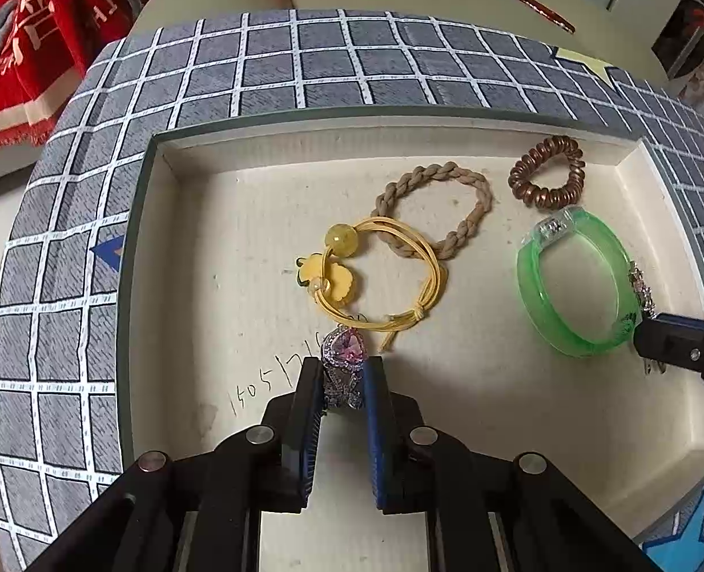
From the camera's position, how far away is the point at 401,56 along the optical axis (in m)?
0.21

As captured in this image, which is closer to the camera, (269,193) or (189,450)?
(189,450)

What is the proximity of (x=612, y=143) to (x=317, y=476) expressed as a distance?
0.812ft

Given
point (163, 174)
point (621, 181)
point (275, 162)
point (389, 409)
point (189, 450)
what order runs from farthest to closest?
point (621, 181)
point (275, 162)
point (163, 174)
point (189, 450)
point (389, 409)

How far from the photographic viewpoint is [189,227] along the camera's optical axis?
0.15 m

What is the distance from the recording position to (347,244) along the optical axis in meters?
0.14

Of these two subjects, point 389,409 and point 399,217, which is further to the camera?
point 399,217

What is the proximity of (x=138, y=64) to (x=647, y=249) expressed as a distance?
1.298 ft

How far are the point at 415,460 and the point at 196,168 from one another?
0.509 feet

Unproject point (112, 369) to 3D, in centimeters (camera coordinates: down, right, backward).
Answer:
(3.9, -10.9, -13.1)

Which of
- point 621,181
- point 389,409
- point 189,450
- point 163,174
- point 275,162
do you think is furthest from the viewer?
point 621,181

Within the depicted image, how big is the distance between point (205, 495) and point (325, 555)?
86mm

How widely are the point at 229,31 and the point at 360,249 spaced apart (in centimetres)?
22.3

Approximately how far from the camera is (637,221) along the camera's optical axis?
177 millimetres

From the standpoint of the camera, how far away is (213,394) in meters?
0.13

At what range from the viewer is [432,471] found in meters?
0.07

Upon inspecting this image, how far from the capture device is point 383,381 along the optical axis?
0.10m

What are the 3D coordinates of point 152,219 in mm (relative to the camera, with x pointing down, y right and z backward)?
(-28, -84, -130)

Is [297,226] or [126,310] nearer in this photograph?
[126,310]

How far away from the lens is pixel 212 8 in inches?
12.85

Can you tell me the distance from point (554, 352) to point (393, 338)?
0.253 ft

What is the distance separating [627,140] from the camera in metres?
0.16

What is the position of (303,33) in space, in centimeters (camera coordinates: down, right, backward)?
(-19.3, -3.6, -21.8)
